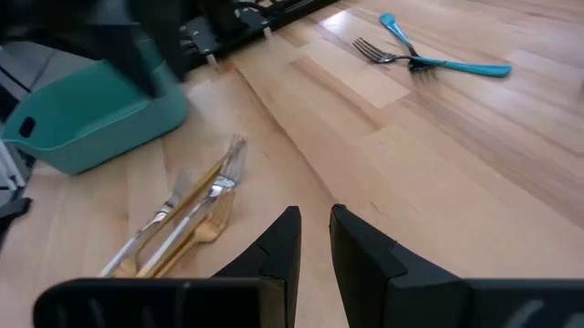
Lining up the fingers on the fork near (495, 71) means moving them 192 mm to the right and 42 mm up.
Projected onto the approach axis, the distance from the fingertips to the fork near (495, 71) comes to 209 mm.
